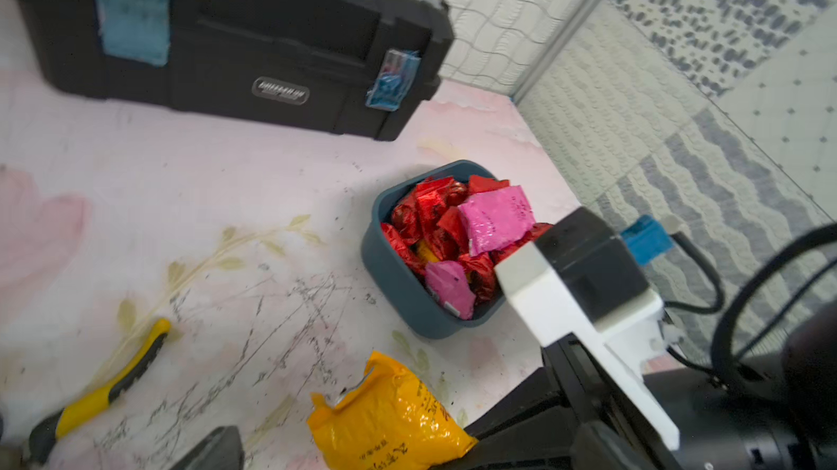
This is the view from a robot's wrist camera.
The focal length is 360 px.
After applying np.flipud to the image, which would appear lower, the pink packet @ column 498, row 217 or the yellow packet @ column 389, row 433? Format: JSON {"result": "the pink packet"}
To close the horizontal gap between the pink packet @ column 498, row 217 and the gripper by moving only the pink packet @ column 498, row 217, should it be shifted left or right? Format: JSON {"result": "left"}
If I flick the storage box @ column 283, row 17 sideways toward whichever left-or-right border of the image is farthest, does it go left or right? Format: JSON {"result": "right"}
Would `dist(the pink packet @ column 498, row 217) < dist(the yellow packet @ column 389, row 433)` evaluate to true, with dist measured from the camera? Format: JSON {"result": "no"}
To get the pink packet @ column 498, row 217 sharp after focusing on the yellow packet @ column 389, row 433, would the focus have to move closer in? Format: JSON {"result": "no"}
